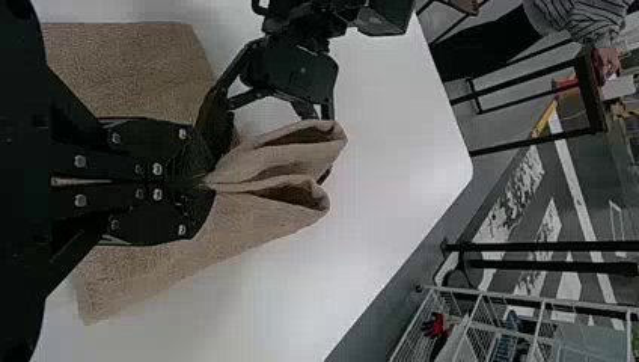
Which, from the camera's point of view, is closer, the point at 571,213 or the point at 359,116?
the point at 359,116

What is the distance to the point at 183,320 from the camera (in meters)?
0.319

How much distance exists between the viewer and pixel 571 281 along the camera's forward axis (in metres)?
3.856

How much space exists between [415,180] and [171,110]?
1.446ft

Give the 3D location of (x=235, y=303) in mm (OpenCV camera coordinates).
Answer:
(-97, 136, 356)

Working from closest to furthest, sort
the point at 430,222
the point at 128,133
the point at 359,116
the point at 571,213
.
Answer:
the point at 128,133, the point at 359,116, the point at 430,222, the point at 571,213

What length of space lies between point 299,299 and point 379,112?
341 millimetres

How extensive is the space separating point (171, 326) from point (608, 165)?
8476mm

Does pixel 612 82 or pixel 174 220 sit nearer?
pixel 174 220

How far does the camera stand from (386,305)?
172.3 cm

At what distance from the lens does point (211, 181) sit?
0.628 ft

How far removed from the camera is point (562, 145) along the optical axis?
4.473 metres

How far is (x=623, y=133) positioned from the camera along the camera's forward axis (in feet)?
21.299

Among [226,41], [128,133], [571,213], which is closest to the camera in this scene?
[128,133]

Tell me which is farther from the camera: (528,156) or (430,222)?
(528,156)

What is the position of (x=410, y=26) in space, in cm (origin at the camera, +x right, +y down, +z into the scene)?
(18.5, -33.0, 70.0)

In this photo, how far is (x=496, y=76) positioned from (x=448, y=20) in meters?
0.889

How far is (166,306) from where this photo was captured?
12.28 inches

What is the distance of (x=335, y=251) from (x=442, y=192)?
1.056 ft

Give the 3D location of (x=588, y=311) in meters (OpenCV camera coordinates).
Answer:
(1.197, 0.597, 1.470)

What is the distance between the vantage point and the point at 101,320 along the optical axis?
0.278 meters

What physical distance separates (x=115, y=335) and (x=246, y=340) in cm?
12.9

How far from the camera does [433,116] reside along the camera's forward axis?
70.0cm
